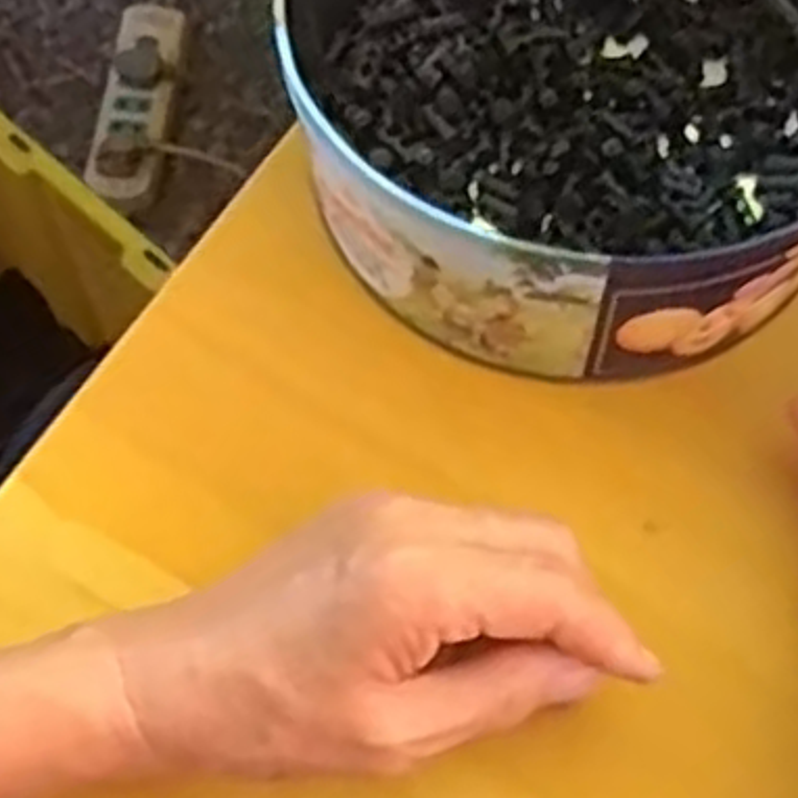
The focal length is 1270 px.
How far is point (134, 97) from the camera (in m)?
1.051
